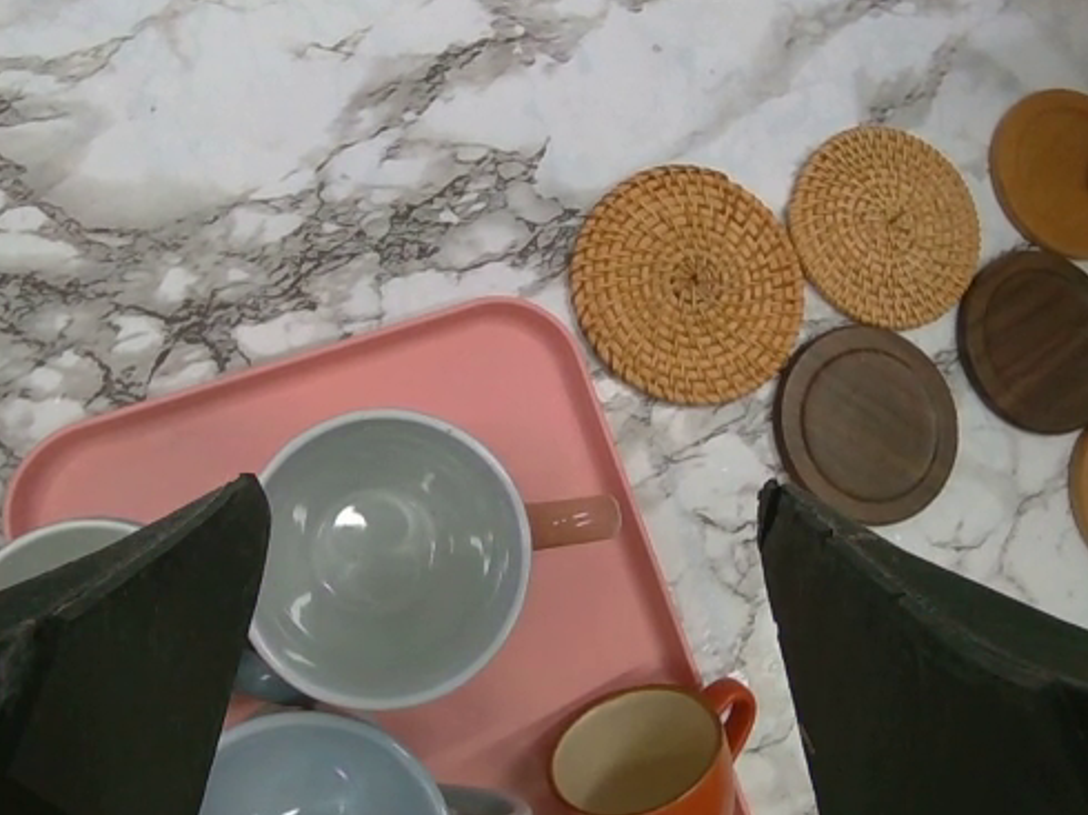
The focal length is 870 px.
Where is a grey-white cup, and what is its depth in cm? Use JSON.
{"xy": [405, 534], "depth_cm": 30.0}
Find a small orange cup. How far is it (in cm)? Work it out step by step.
Pixel: (642, 767)
Opposite edges: (550, 760), (733, 798)
Size in the image = sqrt((733 - 550)^2 + (798 - 760)^2) = 187 px
Real size ≈ 6.5 cm
Depth = focal length * real size / size in the image = 870 * 6.5 / 187 = 30.2 cm
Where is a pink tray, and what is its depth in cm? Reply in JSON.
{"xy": [494, 367], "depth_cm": 35.7}
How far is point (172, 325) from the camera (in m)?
0.34
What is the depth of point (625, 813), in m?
0.30
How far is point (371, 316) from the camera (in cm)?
35.4
